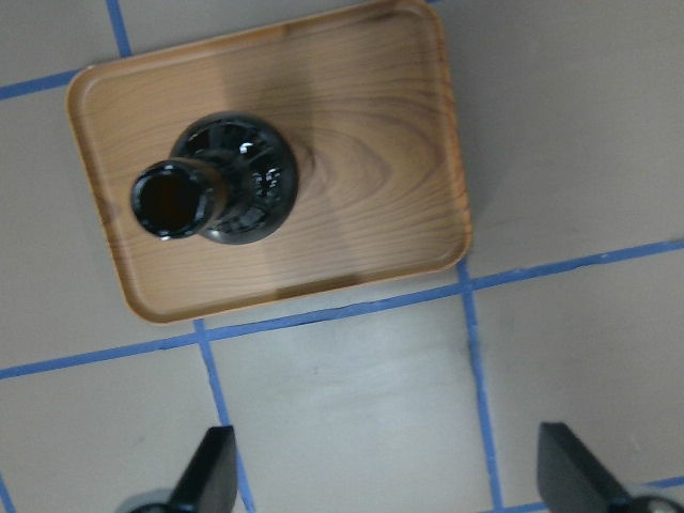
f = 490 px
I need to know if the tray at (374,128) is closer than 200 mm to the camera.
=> No
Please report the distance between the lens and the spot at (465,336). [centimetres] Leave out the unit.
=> 45.5
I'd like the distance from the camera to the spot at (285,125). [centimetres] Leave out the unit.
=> 41.8
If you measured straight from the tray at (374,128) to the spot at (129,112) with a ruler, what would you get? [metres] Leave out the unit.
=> 0.209
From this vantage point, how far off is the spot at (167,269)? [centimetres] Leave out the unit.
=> 44.8
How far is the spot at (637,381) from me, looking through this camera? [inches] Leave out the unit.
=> 18.1
